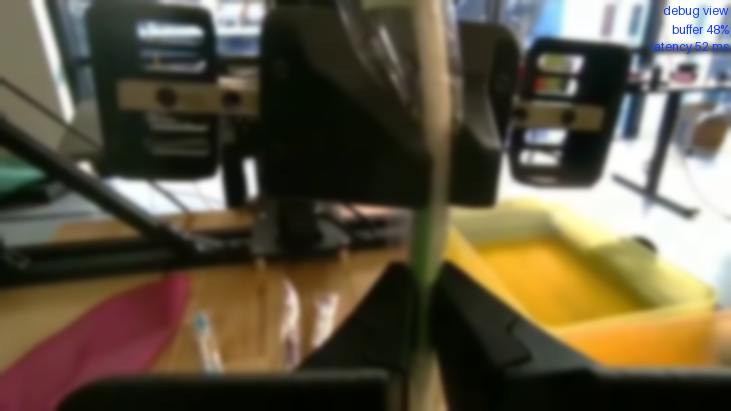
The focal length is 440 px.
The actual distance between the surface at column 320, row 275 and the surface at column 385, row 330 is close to 18.8 inches.
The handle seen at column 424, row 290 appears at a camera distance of 3.6 inches.
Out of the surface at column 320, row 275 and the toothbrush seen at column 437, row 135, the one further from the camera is the surface at column 320, row 275.
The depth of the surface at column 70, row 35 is 110.9 inches.
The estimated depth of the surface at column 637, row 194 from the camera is 118.7 inches.
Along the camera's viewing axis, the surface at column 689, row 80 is 100.5 inches out.
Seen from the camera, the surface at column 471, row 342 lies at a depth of 2.6 inches.
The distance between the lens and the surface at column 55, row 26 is 108.0 inches.
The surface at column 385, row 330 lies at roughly 2.7 inches from the camera.
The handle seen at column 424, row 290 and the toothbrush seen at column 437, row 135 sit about 1.3 inches from each other.
